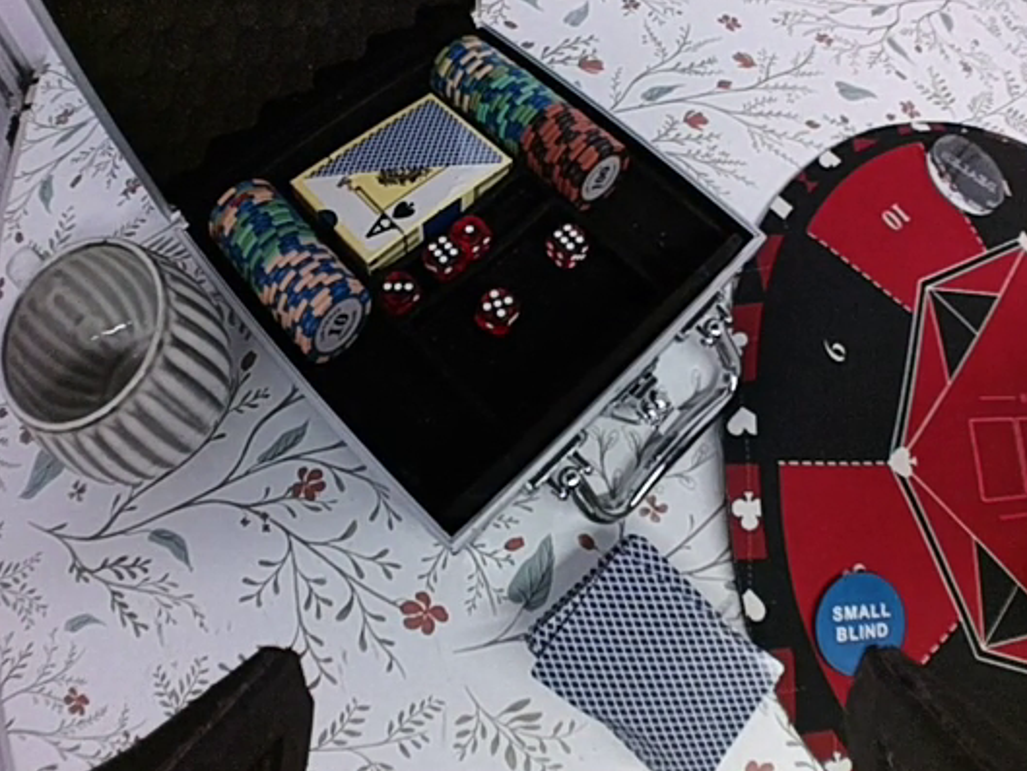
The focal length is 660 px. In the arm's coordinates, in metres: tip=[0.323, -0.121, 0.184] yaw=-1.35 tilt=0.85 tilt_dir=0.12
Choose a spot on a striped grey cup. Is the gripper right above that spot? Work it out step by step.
Striped grey cup: pixel (113, 350)
Spot straight below the gripper: (531, 650)
Gap right in the picture ≈ -0.212 m
Gap up in the picture ≈ 0.120 m
Picture right, in the arm's axes = (cos(yaw), sin(yaw)) = (cos(-1.35), sin(-1.35)) = (0.219, -0.976)
Picture up, in the arm's axes = (-sin(yaw), cos(yaw)) = (0.976, 0.219)
Move = gap right × picture right + gap up × picture up = -0.212 × (0.219, -0.976) + 0.120 × (0.976, 0.219) = (0.071, 0.233) m
Target = tip + move = (0.323, -0.121) + (0.071, 0.233) = (0.394, 0.112) m
Length of the move = √(0.071² + 0.233²) = 0.244 m
Lined up (within 0.02 m)? 0.244 ≥ 0.02, so no
